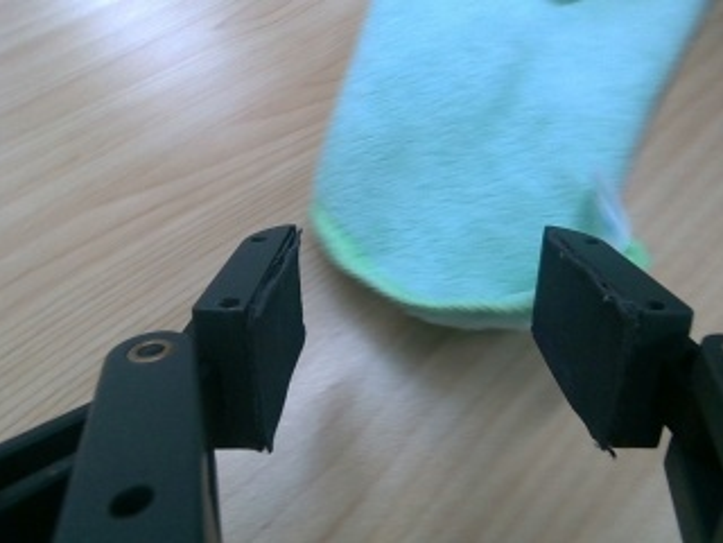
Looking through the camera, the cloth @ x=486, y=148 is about 17 centimeters away.
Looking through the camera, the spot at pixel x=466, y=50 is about 18 centimeters away.
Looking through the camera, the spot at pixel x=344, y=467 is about 14 centimeters away.
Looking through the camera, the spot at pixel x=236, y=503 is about 13 centimeters away.
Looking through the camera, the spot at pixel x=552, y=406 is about 14 centimeters away.
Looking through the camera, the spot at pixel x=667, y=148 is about 18 centimeters away.
